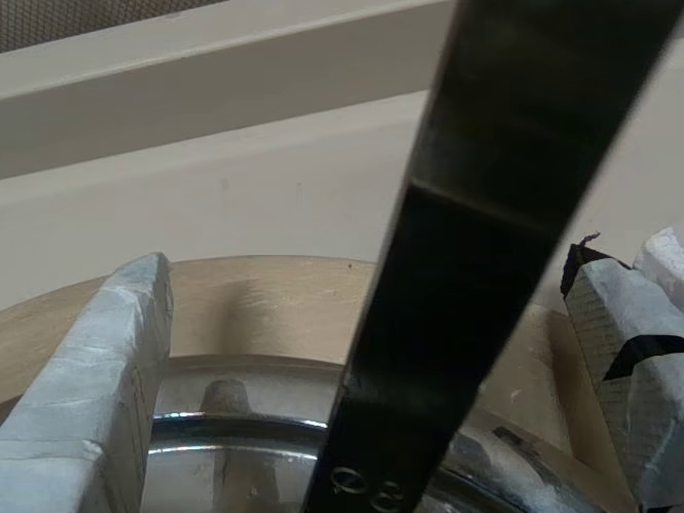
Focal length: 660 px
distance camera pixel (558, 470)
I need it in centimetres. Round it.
About 9 cm.
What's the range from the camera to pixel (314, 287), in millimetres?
About 139 mm.
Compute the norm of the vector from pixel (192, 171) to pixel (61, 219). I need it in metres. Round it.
About 0.03 m.
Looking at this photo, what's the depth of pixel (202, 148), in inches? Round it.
About 7 in.
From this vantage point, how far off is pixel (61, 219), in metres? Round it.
About 0.16 m.
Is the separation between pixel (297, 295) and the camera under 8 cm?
No.
